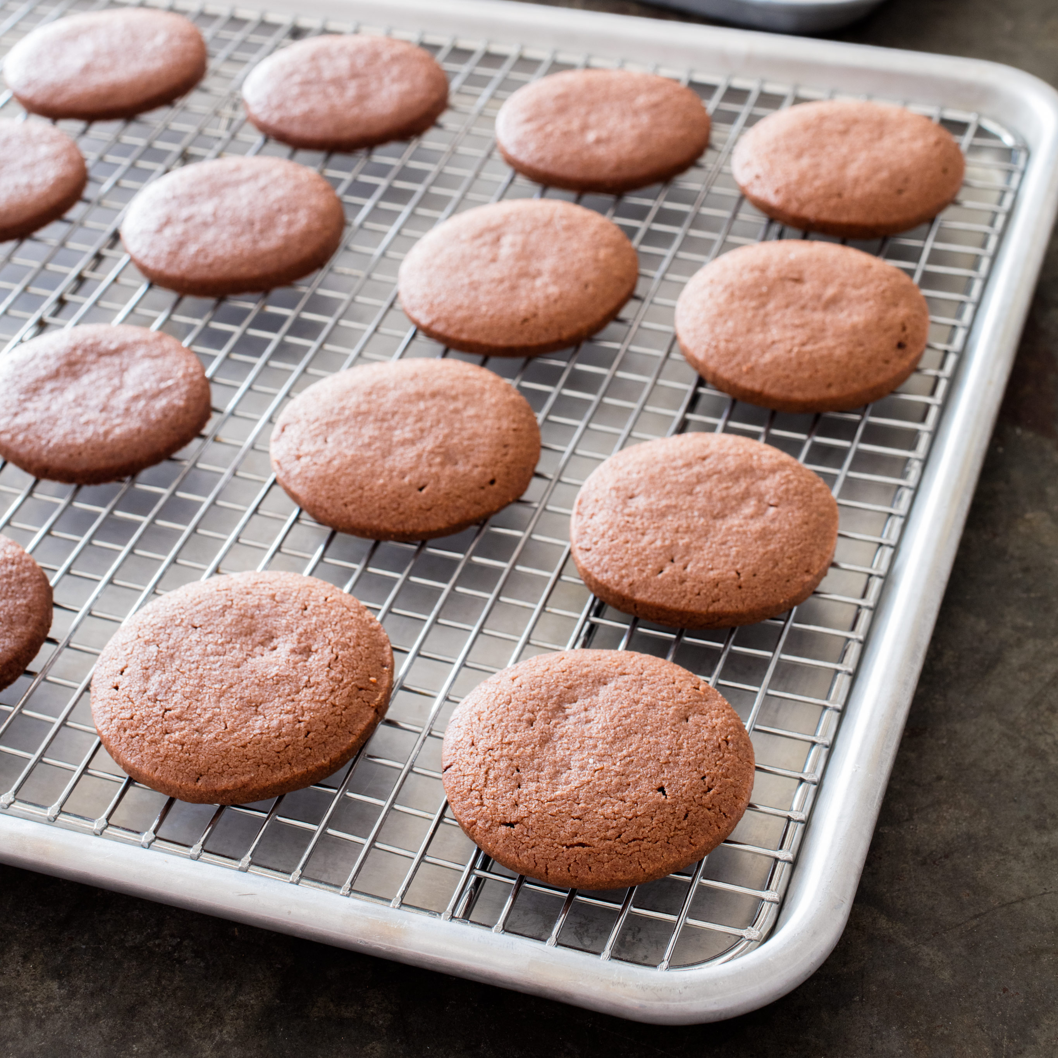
| Distance (the point at (1025, 613), the round cookie at (596, 767)) | 5 inches |
| measured depth of the round cookie at (596, 767) | 15 inches |
| camera-to-point at (836, 405) distance | 18 inches |
| Euclidean the point at (25, 581)–the point at (836, 405) | 8 inches |
